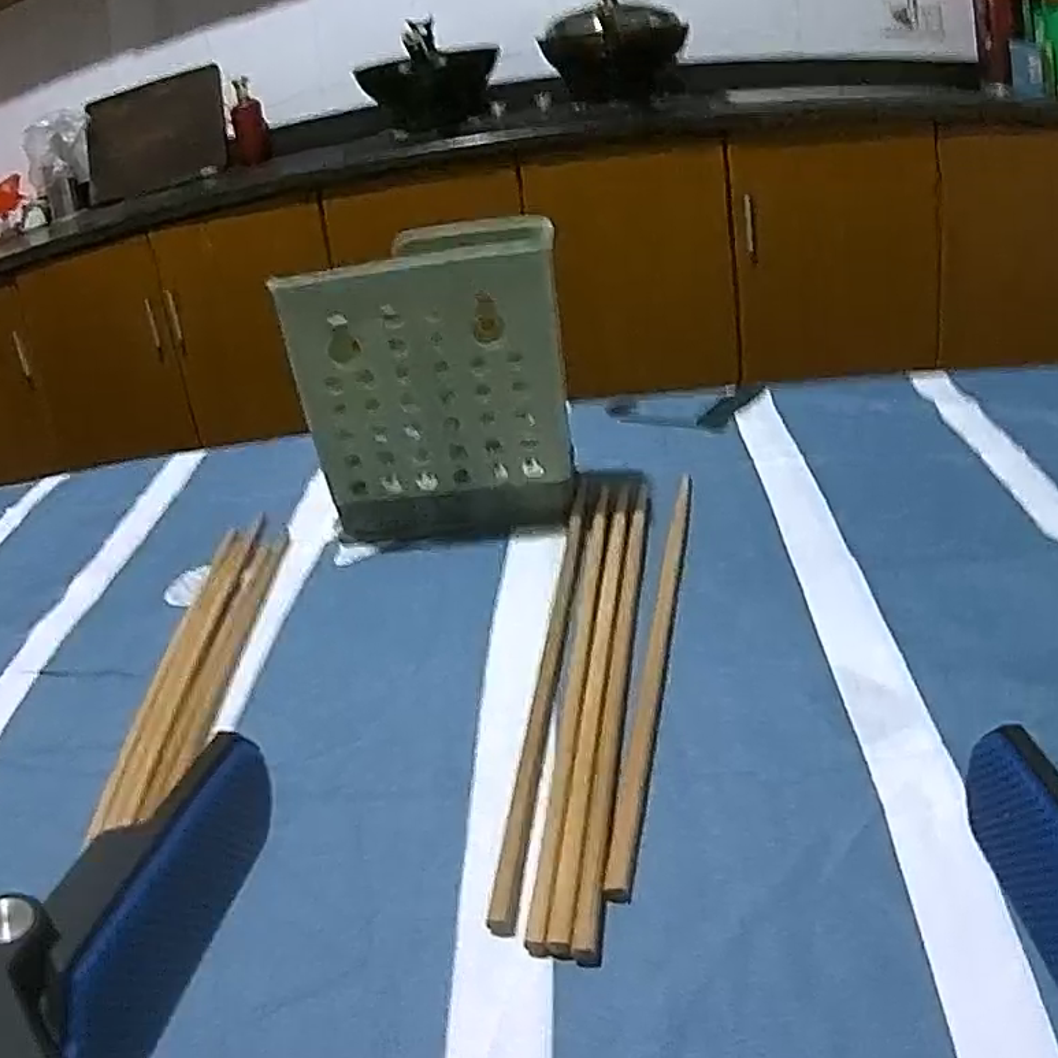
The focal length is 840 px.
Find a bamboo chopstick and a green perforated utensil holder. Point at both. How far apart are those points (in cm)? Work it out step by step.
Bamboo chopstick: at (502, 908), depth ≈ 22.8 cm
Green perforated utensil holder: at (426, 357), depth ≈ 38.7 cm
Offset in the image plane ≈ 19.8 cm
Depth offset = 38.7 − 22.8 = 15.9 cm
Total distance = √(offset in the image plane² + depth offset²) = √(19.8² + 15.9²) = 25.4 cm
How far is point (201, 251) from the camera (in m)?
1.474
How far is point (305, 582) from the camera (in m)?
0.404
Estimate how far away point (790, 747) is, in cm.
27.9
